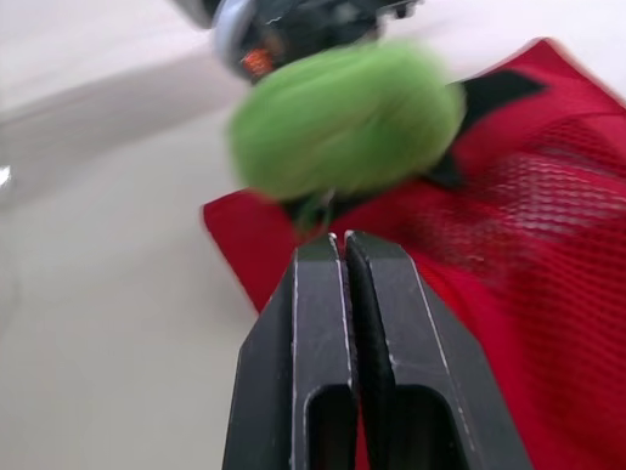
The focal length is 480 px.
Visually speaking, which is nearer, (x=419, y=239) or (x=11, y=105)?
(x=419, y=239)

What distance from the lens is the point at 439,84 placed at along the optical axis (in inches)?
5.43

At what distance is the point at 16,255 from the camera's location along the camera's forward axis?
204mm

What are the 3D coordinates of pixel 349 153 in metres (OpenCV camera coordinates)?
(0.010, -0.024, 0.140)

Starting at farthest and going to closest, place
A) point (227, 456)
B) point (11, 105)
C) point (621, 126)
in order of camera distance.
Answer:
1. point (11, 105)
2. point (621, 126)
3. point (227, 456)

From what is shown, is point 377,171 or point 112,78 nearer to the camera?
point 377,171

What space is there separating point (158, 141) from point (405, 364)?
221 mm

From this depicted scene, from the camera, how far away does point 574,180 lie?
0.168 metres

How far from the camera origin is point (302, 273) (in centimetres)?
7.4

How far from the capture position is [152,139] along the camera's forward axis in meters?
0.250

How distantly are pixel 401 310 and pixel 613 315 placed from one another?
0.114 metres

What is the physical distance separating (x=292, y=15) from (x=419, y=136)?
0.086 metres

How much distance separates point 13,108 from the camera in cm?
27.0

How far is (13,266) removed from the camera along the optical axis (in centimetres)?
20.0

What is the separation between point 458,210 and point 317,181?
60 millimetres

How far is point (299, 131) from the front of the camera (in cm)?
12.9

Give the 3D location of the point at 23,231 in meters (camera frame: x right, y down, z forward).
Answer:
(-0.134, -0.002, 0.213)

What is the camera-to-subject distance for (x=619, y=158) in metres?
0.179

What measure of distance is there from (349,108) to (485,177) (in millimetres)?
76

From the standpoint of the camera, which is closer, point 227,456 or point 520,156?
point 227,456

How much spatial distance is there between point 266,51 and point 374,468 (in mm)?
176

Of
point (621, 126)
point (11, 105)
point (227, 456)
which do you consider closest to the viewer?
point (227, 456)

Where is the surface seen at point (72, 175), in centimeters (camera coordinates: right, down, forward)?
(-12.3, -3.1, 23.5)
